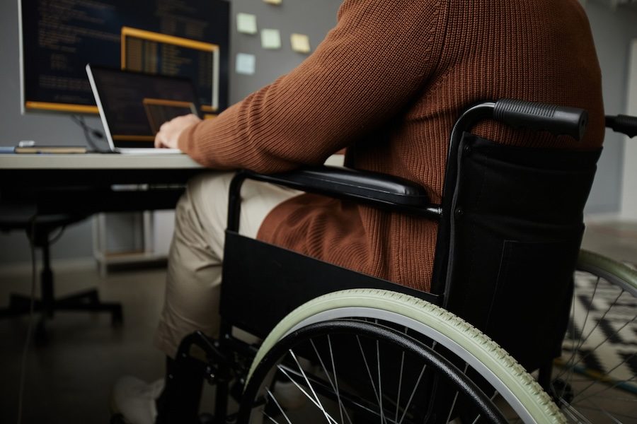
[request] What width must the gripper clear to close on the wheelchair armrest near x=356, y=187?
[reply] 0.042 m
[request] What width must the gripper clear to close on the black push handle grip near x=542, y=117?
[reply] 0.032 m
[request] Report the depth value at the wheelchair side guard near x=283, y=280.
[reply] 1.176 m
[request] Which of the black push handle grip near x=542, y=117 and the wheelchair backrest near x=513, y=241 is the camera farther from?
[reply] the wheelchair backrest
